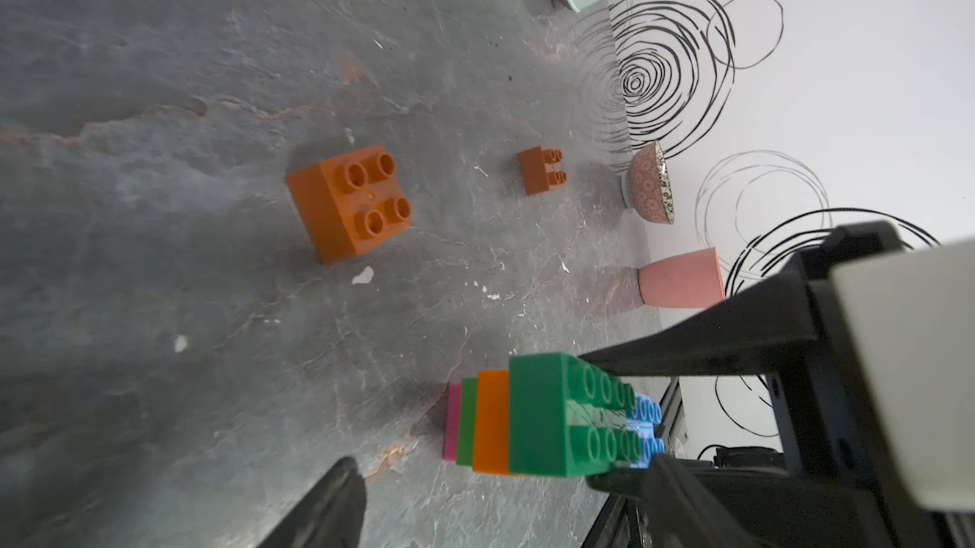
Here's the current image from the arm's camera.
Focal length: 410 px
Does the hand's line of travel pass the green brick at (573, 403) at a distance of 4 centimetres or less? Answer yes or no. Yes.
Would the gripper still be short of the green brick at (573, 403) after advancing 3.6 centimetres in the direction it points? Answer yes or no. No.
